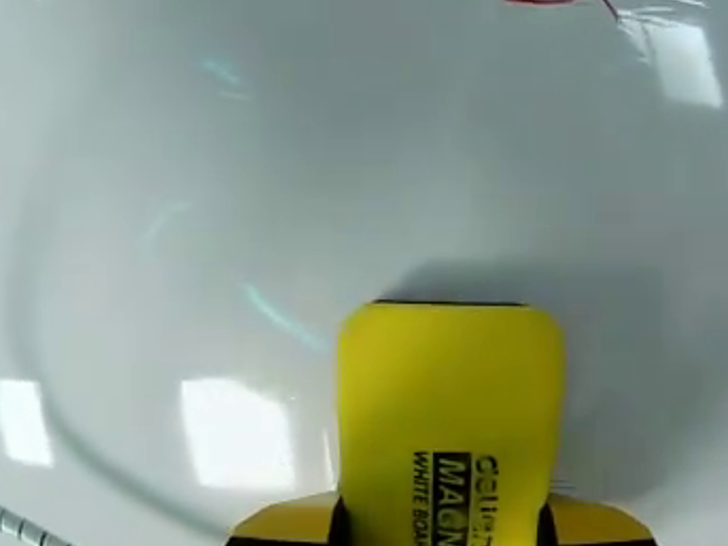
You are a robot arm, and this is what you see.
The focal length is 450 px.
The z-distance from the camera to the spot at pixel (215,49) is 13.3 centimeters.
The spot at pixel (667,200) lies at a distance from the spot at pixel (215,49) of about 15.2 centimeters.
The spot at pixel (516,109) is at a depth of 11.7 centimeters.
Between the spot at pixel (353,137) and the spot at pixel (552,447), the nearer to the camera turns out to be the spot at pixel (552,447).
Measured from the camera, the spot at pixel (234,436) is 12.5 centimeters away.
